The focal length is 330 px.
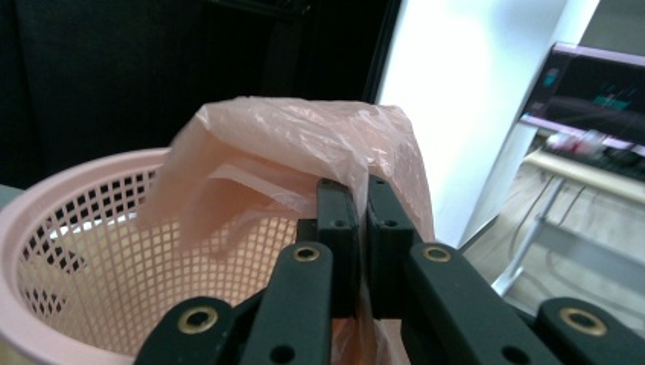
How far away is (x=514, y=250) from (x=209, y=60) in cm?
202.1

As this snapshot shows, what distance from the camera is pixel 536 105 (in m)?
1.499

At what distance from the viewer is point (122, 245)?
298 mm

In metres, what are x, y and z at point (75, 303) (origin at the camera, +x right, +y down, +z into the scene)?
(-0.191, 0.094, 0.254)

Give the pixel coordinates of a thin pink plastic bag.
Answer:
(282, 163)

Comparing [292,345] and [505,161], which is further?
[505,161]

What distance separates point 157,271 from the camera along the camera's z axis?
0.316 m

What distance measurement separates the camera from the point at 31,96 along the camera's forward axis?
0.991m

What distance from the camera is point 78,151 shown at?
1.140 metres

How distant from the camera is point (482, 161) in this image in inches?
63.33

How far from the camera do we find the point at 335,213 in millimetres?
86

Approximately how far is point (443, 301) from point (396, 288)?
2.4 cm

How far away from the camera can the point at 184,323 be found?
55 millimetres

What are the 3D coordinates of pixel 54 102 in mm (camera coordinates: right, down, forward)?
(-846, -255, 1037)

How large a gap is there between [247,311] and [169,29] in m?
1.341

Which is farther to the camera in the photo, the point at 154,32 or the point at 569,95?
the point at 569,95

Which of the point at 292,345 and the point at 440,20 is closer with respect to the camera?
the point at 292,345

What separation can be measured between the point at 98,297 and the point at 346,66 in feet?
4.621
